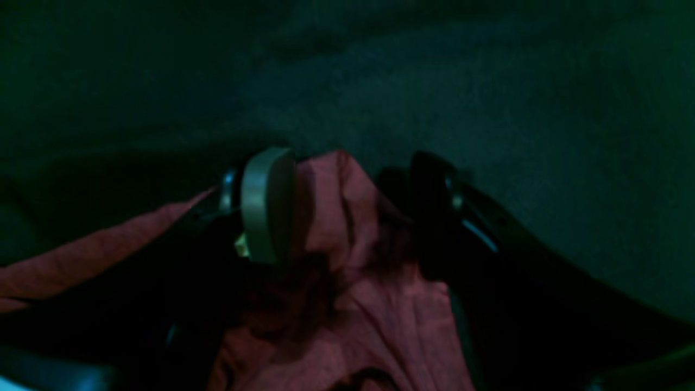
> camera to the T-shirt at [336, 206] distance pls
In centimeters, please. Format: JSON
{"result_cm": 11.7}
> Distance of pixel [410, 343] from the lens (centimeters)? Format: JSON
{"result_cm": 11.9}
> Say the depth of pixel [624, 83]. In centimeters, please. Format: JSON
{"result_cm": 12.3}
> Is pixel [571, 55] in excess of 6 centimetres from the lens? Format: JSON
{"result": true}
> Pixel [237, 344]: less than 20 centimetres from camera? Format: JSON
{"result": true}
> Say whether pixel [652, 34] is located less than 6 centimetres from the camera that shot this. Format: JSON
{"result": false}
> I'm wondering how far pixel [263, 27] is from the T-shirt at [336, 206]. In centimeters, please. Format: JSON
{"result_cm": 8.3}
